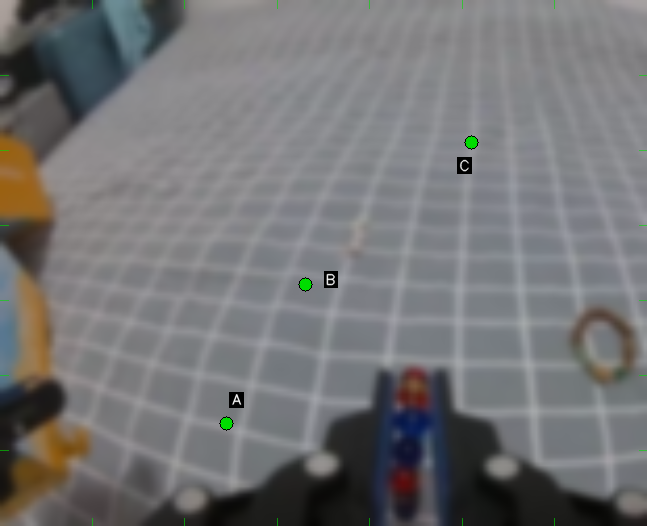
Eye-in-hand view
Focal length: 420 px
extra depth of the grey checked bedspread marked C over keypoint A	0.205 m.
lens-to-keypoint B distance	0.360 m.
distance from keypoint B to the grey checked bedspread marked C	0.291 m.
